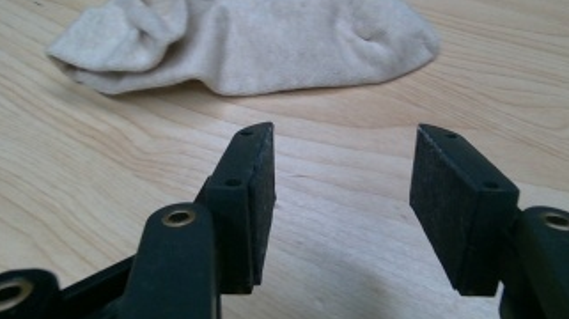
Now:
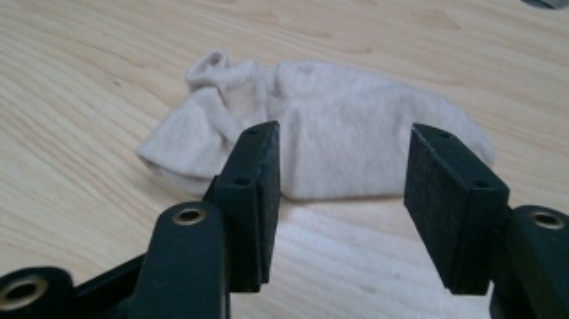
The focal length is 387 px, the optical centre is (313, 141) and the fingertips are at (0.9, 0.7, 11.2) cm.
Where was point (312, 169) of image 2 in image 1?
[242, 64]
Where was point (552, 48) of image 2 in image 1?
out of view
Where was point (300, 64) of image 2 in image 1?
out of view
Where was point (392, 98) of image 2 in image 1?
out of view
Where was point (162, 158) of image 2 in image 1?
[73, 55]
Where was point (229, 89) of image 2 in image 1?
out of view
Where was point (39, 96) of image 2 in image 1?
out of view
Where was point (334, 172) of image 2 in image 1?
[264, 65]
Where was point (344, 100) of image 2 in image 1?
out of view
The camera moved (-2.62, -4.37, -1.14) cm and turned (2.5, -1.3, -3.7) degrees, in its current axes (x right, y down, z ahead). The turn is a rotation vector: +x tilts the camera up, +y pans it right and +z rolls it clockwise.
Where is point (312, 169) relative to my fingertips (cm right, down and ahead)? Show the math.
Match in image 1: (242, 64)
Lens distortion: small
Without the rotation = (242, 64) rotated by (-2.5, 1.3, 3.7) degrees = (256, 78)
Shift in y = 78 - 169 = -91 px
Pixels from centre = 78 - 141 = -63 px
Depth = (focal length × move down - pixels from centre × move ahead) / shift = (387 × (-4.37) - (-63) × (-1.14)) / (-91) = (-1691.19 - 71.82) / (-91) = -1763.01 / (-91) = 19.4 cm
Right of the camera = (x - centre x) × depth / focal length = (312 - 313) × 19.4 / 387 = -0.1 cm
Down from the camera = (y - centre y) × depth / focal length = (169 - 141) × 19.4 / 387 = 1.4 cm
Offset = (right, down, depth) - fingertips = (-0.1, 1.4, 19.4) - (0.9, 0.7, 11.2) = (-1.0, 0.7, 8.2) cm
Between the fingers? no
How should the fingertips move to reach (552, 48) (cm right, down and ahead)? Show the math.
Match in image 1: out of view, so can't triangulate
Depth by eye ≈ 27.8 cm
Right of the camera ≈ 17.4 cm
Down from the camera ≈ -6.7 cm
Offset = (right, down, depth) - fingertips = (17.4, -6.7, 27.8) - (0.9, 0.7, 11.2) = (16.5, -7.4, 16.6) cm
Between the fingers? no
